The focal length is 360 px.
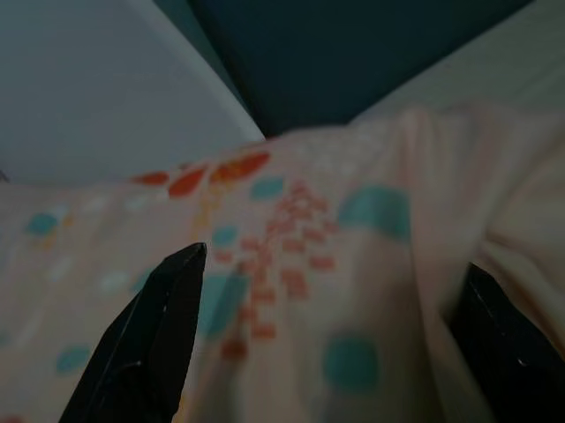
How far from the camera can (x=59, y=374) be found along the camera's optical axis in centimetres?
13.3

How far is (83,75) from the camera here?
1.173 feet

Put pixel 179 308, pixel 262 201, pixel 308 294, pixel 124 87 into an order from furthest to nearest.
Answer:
pixel 124 87 > pixel 262 201 > pixel 308 294 > pixel 179 308

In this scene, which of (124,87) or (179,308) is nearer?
(179,308)

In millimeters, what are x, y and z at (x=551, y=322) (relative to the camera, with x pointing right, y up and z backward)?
(71, -31, -92)

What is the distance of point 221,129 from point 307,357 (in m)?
0.283

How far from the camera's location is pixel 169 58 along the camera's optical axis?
1.124ft

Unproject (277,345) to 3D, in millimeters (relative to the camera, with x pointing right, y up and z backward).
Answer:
(0, -47, -119)

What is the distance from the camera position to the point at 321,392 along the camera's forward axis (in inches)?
4.03

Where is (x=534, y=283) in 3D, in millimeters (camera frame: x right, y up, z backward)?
(72, -22, -100)

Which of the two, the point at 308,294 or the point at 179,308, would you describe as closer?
the point at 179,308

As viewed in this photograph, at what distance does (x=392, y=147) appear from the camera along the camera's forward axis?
139 millimetres

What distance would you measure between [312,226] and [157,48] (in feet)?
0.934

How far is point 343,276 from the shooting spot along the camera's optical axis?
115mm

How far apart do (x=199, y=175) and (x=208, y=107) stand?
175 mm

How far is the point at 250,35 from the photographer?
0.435m

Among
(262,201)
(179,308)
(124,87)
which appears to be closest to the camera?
(179,308)

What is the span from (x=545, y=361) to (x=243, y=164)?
15.3 cm

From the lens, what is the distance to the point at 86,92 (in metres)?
0.365

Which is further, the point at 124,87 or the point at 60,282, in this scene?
the point at 124,87

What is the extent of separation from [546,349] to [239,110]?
325mm

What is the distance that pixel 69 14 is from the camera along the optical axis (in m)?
0.329
